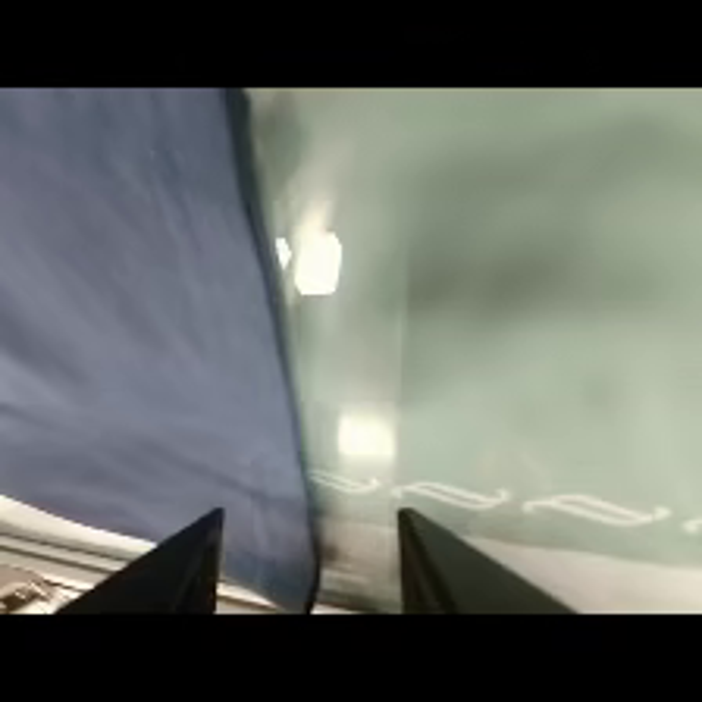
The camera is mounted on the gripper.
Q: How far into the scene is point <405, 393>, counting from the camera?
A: 190 mm.
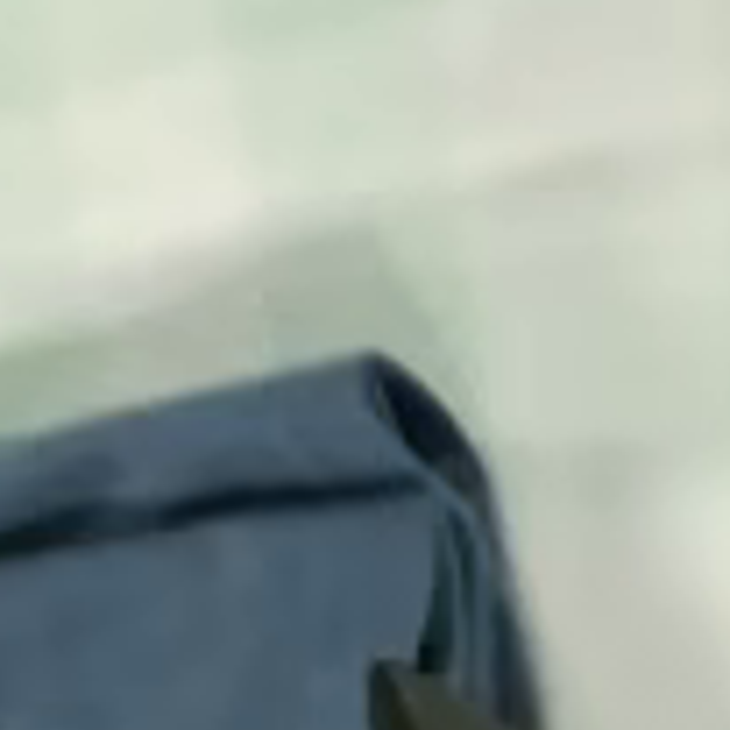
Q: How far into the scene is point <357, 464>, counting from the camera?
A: 258 mm.
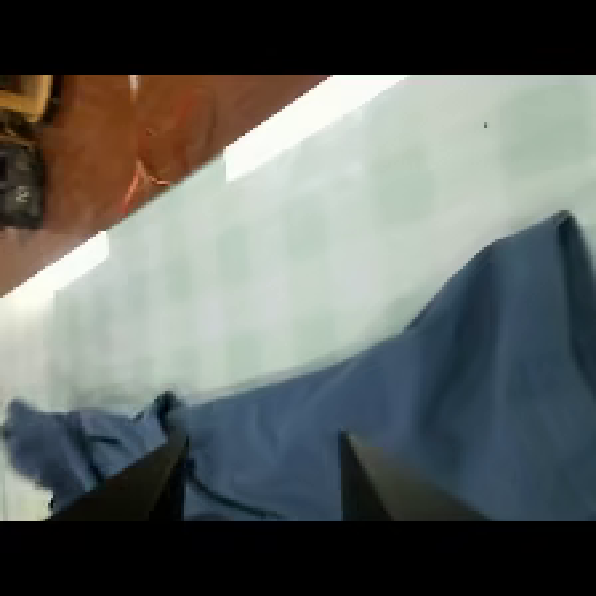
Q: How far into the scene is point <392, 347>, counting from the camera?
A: 321 mm.
